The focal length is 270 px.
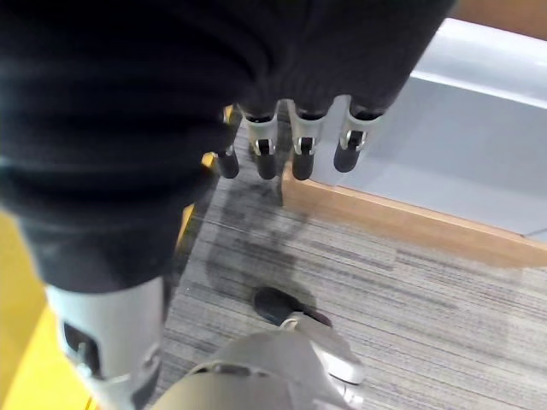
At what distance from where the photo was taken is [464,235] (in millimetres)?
440

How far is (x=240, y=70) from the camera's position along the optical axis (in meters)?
0.067

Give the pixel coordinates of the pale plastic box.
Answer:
[461, 110]

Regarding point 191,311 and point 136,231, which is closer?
point 136,231

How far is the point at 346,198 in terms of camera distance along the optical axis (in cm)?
45.2

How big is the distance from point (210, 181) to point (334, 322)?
54.8 centimetres

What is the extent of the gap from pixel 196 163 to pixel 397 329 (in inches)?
23.81

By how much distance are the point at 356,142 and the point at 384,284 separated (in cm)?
49.0

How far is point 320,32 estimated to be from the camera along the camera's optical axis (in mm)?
69

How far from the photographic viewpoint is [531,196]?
0.275 metres

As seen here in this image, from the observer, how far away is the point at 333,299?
560 millimetres

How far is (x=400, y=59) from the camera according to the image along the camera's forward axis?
0.264 ft

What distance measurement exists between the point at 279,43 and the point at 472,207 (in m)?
0.398

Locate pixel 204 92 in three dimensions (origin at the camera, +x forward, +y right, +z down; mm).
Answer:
(62, -13, -29)

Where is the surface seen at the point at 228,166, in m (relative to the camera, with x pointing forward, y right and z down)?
(0.178, -0.021, -0.035)

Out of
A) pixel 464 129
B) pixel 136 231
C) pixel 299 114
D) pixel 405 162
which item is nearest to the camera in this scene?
pixel 136 231

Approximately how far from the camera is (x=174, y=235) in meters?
0.081

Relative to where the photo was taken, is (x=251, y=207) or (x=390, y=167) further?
(x=251, y=207)
